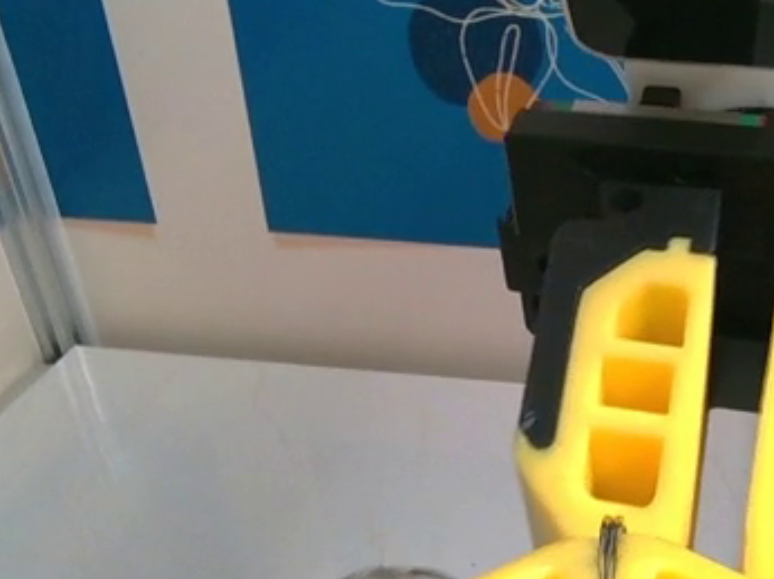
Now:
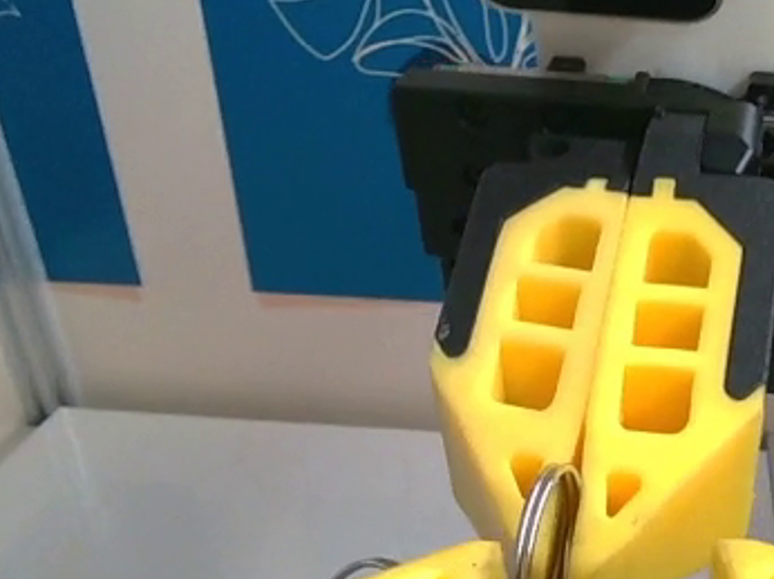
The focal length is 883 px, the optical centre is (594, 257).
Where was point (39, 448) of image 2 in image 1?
[54, 385]
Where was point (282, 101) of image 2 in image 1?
[300, 33]
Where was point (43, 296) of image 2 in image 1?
[56, 232]
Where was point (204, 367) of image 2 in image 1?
[219, 308]
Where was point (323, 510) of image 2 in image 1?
[338, 453]
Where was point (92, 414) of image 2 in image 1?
[107, 353]
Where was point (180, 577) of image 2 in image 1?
[194, 517]
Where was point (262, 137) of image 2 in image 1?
[279, 71]
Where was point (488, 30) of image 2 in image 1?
out of view
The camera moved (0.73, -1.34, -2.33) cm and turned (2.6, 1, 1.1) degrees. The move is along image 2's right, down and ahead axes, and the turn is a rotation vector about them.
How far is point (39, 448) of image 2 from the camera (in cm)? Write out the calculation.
Match in image 1: (54, 385)
Lens distortion: small
With the camera's turn undone = (54, 385) rotated by (-2.6, -1, -1.1) degrees = (31, 439)
Shift in y = 439 − 448 = -9 px, too small to triangulate
Estimated depth ≈ 82.5 cm
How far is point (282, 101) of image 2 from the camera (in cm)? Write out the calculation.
Match in image 1: (300, 33)
Lens distortion: small
With the camera's turn undone = (300, 33) rotated by (-2.6, -1, -1.1) degrees = (282, 80)
Shift in y = 80 − 101 = -21 px
Pixels from centre = 80 − 257 = -177 px
Depth = (focal length × move down − pixels from centre × move ahead) ÷ shift = (883 × (-1.34) − (-177) × (-2.33)) ÷ (-21) = (-1183.22 − 412.41) ÷ (-21) = -1595.63 ÷ (-21) = 76.0 cm
